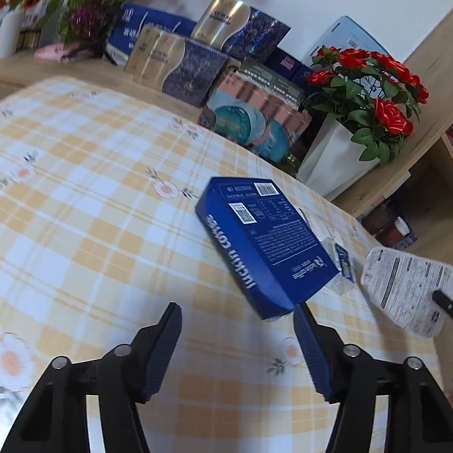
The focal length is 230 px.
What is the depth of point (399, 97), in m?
0.32
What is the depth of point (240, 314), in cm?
20.4
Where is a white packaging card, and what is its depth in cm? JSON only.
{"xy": [411, 293], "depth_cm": 26.1}
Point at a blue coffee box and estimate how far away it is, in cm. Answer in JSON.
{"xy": [264, 240], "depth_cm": 21.8}
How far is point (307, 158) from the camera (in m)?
0.53
